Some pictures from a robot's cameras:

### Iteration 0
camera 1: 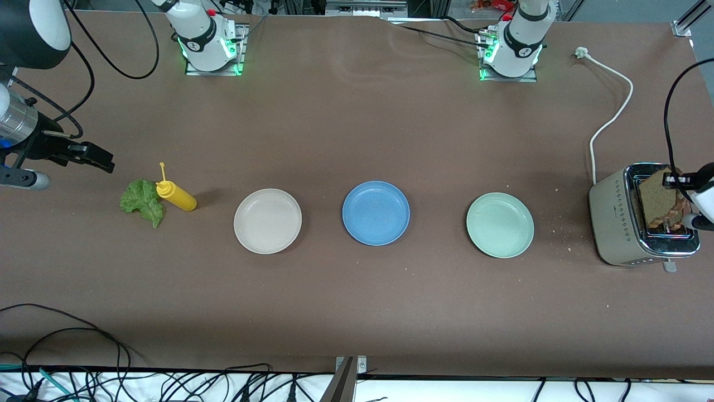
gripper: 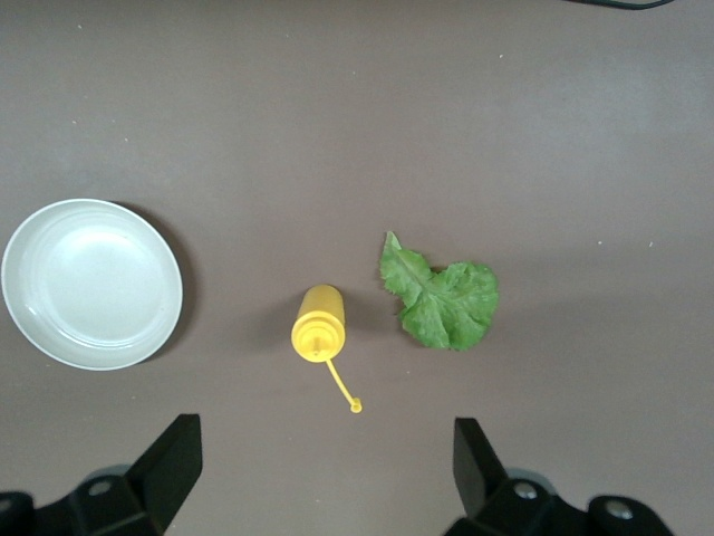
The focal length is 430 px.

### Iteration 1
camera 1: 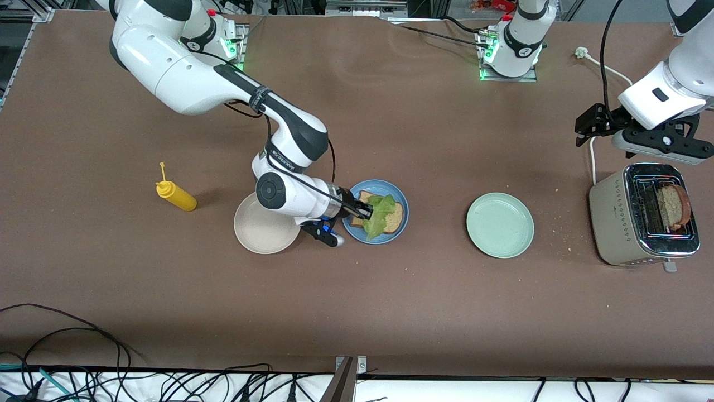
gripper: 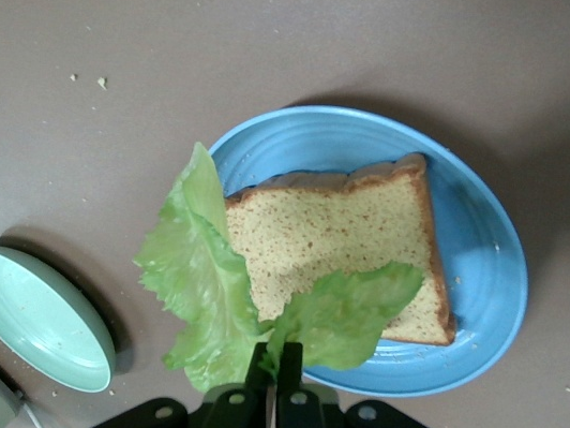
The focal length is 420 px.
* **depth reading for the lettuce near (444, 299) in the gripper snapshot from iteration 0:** 52 cm
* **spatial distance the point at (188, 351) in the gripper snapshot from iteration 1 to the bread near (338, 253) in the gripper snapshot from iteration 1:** 9 cm

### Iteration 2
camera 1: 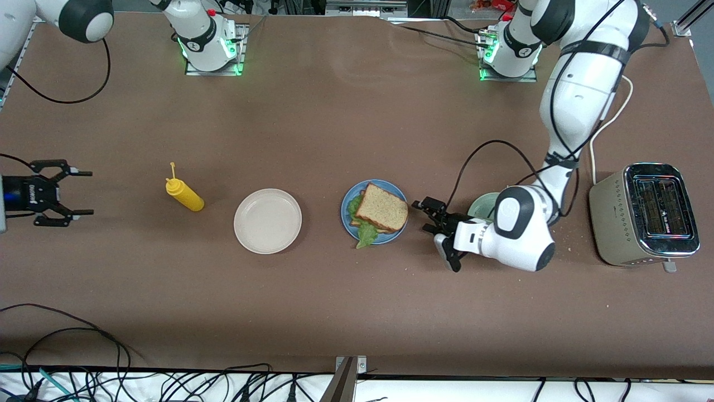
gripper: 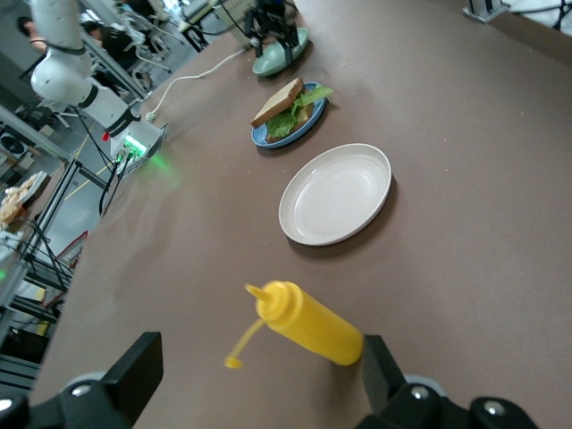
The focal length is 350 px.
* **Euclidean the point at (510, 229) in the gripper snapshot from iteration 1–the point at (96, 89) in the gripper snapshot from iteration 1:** 26 cm
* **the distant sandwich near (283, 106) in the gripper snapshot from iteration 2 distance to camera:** 76 cm
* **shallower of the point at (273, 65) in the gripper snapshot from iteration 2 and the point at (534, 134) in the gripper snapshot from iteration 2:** the point at (534, 134) in the gripper snapshot from iteration 2
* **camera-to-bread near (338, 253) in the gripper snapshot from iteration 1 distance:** 22 cm
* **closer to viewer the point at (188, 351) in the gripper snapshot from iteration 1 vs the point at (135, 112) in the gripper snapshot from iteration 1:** the point at (188, 351) in the gripper snapshot from iteration 1
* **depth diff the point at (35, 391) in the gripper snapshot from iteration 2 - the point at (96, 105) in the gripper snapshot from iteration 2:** -39 cm
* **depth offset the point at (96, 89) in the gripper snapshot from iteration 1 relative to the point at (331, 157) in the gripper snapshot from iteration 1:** 7 cm
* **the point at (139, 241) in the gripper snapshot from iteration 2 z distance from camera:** 87 cm
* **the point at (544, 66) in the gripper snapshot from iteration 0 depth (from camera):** 49 cm
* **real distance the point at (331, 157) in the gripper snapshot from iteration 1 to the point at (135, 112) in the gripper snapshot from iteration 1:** 14 cm
